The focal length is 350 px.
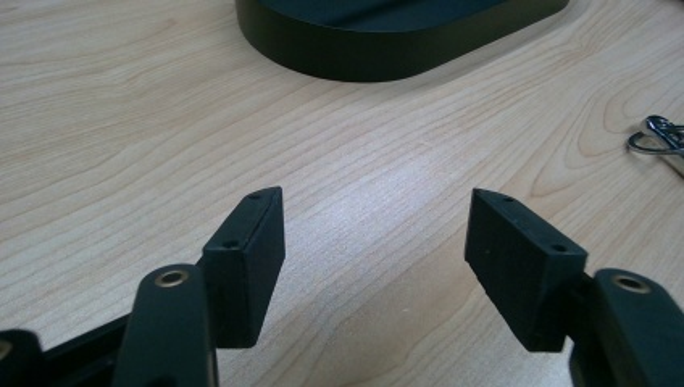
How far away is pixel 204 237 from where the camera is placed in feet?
0.45

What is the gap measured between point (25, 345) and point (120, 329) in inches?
0.49

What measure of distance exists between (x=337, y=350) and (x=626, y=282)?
0.08 m

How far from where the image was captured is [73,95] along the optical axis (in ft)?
0.57

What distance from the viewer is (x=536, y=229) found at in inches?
2.96

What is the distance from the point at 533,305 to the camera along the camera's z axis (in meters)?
0.07

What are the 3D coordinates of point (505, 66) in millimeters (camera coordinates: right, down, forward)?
(104, -81, 221)

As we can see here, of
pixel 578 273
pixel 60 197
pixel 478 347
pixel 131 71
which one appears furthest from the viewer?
pixel 131 71

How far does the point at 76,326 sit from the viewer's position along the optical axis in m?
0.11

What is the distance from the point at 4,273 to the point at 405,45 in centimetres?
19.9

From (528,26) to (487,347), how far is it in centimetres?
23.6

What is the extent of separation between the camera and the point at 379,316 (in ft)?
0.41

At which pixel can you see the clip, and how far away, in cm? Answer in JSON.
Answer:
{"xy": [657, 136], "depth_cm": 18.1}

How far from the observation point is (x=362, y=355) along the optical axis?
0.12m

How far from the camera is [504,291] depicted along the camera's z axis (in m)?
0.08

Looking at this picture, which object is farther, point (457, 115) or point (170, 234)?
point (457, 115)

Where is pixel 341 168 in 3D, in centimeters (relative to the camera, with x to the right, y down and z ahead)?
(-0.1, -1.2, 16.1)

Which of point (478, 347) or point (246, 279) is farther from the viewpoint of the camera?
point (478, 347)
